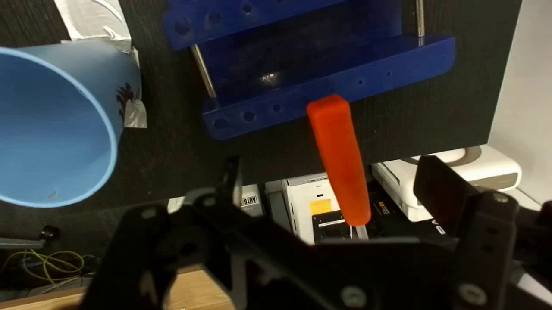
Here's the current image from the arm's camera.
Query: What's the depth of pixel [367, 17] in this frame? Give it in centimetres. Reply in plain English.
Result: Along the camera's viewing axis, pixel [367, 17] is 28.8 centimetres out.
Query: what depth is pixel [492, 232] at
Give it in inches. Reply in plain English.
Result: The range from the camera to pixel [492, 232] is 3.5 inches.
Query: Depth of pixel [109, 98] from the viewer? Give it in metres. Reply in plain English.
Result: Pixel [109, 98] sits 0.194 metres from the camera.
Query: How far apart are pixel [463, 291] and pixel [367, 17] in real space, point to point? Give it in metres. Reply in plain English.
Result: A string stretched from pixel [463, 291] to pixel [367, 17] would measure 0.274 metres.
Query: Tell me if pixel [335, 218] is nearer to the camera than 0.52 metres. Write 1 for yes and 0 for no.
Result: 0
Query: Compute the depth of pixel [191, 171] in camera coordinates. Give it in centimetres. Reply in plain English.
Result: Pixel [191, 171] has a depth from the camera of 34.1 centimetres.
